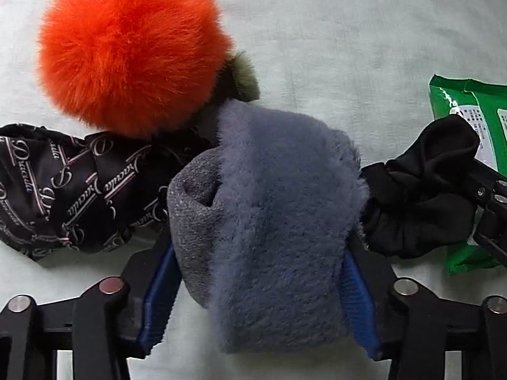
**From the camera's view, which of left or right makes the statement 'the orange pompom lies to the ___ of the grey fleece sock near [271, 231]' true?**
left

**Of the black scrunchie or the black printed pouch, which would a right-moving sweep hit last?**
the black scrunchie

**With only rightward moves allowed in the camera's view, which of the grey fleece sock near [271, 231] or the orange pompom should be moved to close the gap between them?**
the orange pompom

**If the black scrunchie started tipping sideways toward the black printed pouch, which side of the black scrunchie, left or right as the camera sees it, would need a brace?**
left

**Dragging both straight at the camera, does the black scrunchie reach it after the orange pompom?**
yes

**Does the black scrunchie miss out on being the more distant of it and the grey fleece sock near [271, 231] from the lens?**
no

